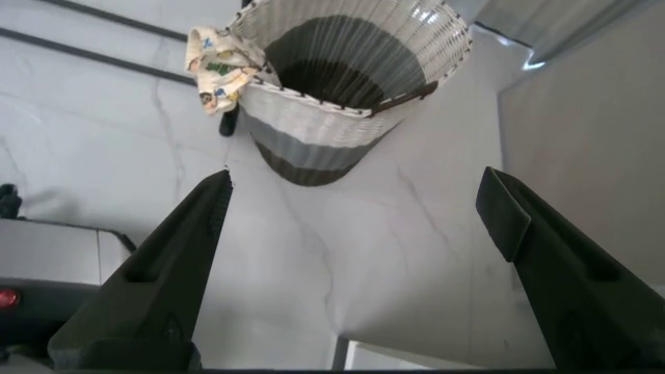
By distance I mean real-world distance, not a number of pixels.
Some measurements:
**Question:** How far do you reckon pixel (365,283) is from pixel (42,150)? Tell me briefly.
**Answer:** Pixel (365,283) and pixel (42,150) are 88.0 centimeters apart.

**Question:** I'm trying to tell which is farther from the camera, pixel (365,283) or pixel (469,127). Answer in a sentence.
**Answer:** In this photo, of pixel (365,283) and pixel (469,127), the more distant one is pixel (469,127).

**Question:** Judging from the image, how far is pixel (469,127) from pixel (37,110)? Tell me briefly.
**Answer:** The 3D distance between pixel (469,127) and pixel (37,110) comes to 131.0 centimeters.

